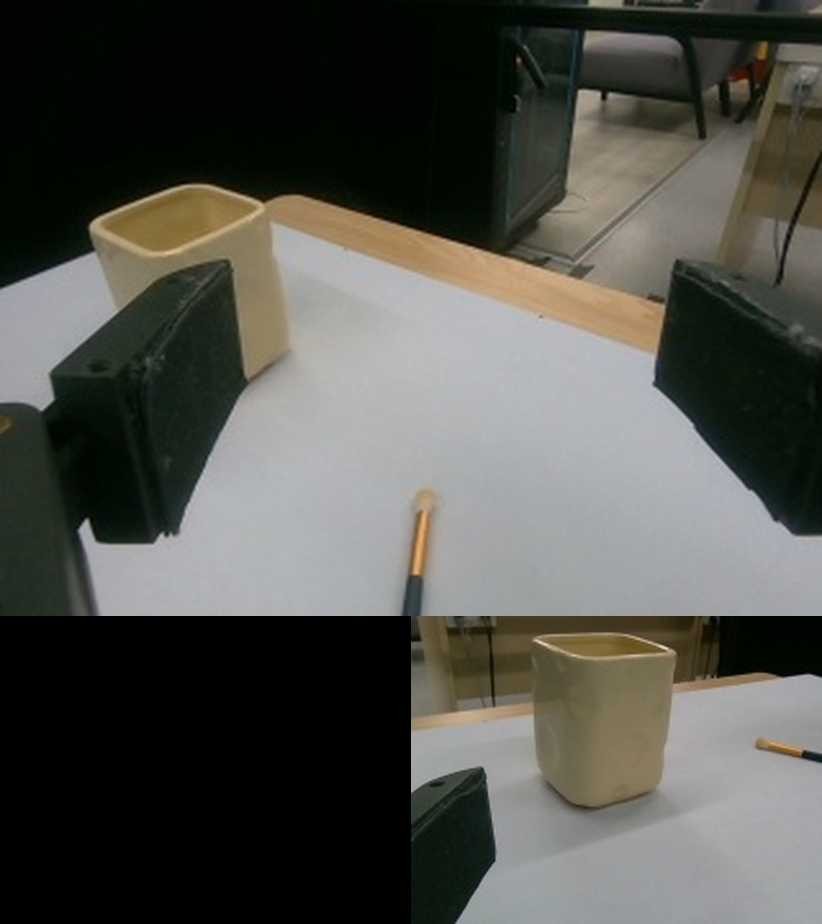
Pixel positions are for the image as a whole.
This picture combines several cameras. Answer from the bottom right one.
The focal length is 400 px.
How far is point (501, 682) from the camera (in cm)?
160.6
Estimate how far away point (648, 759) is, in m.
0.295
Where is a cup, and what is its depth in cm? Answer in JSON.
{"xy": [602, 717], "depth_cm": 25.6}
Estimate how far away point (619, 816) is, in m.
0.290
